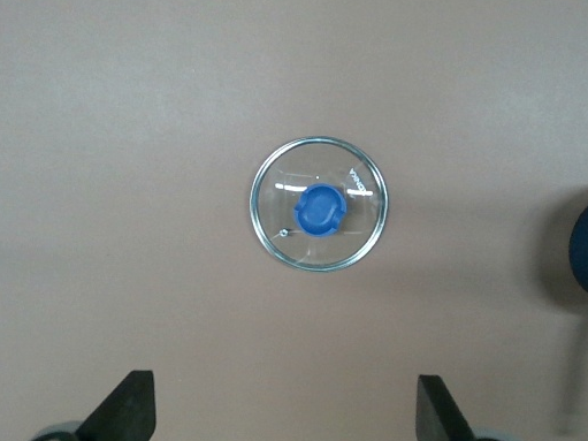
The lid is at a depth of 51.3 centimetres.
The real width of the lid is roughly 17.4 centimetres.
